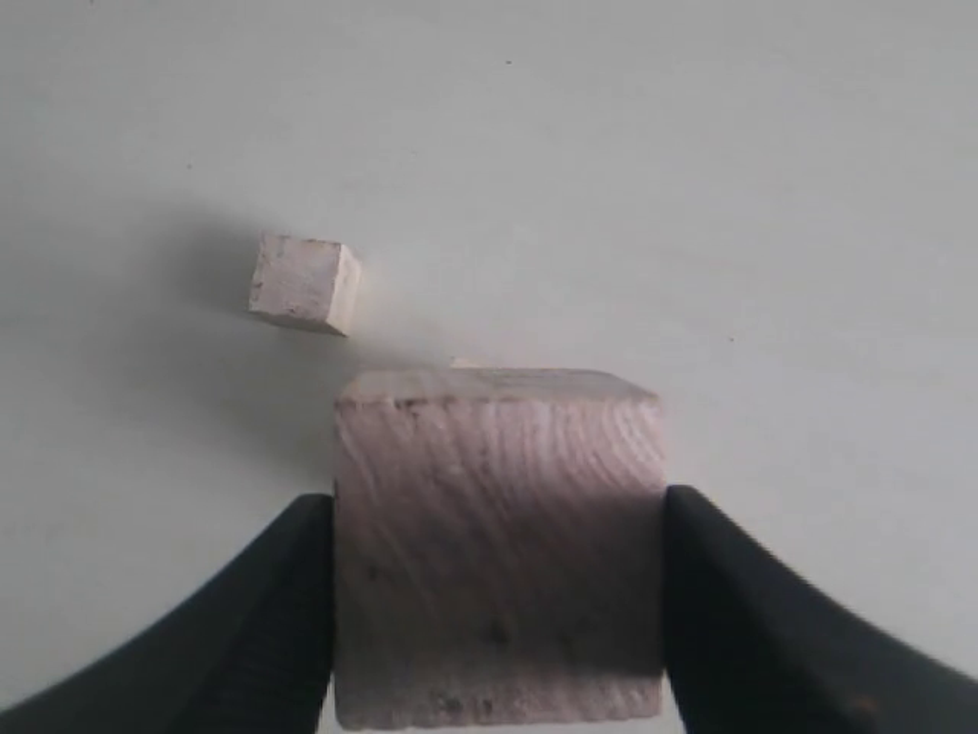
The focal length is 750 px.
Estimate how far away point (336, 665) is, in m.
0.106
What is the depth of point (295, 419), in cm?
38.3
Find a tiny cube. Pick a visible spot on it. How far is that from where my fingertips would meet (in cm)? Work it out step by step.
Where the fingertips would meet: pixel (495, 550), depth: about 12.0 cm
Tiny cube: pixel (307, 279), depth: about 35.2 cm
Ahead = object depth - fingertip depth = 35.2 - 12.0 = 23.2 cm
Right of the fingertips: about -8.5 cm
Down from the fingertips: about -6.1 cm
Total distance = sqrt(ahead^2 + right^2 + down^2) = sqrt(23.2^2 + (-8.5)^2 + (-6.1)^2) = 25.4 cm
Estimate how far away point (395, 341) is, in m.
0.386
